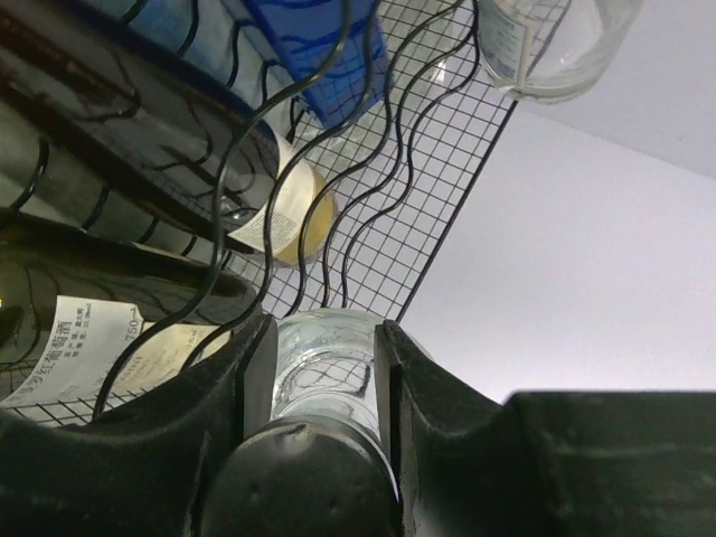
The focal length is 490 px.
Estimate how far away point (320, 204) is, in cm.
30.8
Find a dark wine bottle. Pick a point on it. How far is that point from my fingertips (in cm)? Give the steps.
Where the fingertips would meet: at (326, 327), depth ≈ 14.9 cm
Dark wine bottle: at (130, 109), depth ≈ 18.3 cm
Ahead = object depth − fingertip depth = 18.3 − 14.9 = 3.4 cm
Right of the fingertips ≈ -7.6 cm
Down from the fingertips ≈ -7.8 cm
Distance = √(ahead² + right² + down²) = √(3.4² + (-7.6)² + (-7.8)²) = 11.4 cm
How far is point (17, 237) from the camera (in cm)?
16.7
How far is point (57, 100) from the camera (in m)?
0.16
